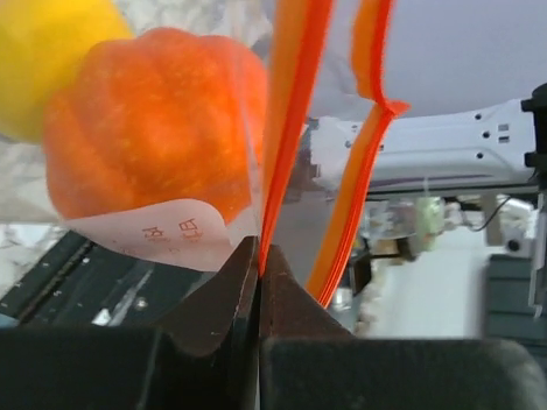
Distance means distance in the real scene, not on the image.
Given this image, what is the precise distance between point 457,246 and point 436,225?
212.1 cm

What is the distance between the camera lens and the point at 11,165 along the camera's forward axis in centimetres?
33.4

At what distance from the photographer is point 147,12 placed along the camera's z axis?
0.46 metres

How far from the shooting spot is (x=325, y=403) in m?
0.03

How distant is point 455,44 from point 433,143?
0.30 metres

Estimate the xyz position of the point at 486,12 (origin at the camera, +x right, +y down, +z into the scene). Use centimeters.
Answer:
(28.7, -25.9, 60.0)

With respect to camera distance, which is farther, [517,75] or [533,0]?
[517,75]

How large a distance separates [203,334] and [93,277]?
358 mm

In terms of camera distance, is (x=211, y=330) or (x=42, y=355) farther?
(x=211, y=330)

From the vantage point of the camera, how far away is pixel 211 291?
0.321 feet

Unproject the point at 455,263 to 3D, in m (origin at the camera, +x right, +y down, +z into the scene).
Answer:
(1.141, 0.369, 2.845)

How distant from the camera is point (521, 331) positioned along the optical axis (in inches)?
96.25

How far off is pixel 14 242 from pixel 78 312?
0.08 meters

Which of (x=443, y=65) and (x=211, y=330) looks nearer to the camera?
(x=211, y=330)

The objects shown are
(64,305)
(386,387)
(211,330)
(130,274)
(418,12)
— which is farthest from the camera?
(418,12)

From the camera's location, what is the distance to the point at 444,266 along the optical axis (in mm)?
2856

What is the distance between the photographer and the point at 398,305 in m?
2.81

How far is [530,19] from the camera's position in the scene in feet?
1.93

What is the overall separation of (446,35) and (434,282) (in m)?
2.41

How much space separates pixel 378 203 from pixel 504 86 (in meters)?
0.39

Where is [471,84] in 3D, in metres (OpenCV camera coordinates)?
(0.302, -0.184, 0.685)

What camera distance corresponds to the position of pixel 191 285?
50.9cm

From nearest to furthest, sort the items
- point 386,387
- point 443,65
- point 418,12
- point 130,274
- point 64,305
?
point 386,387 → point 64,305 → point 130,274 → point 418,12 → point 443,65
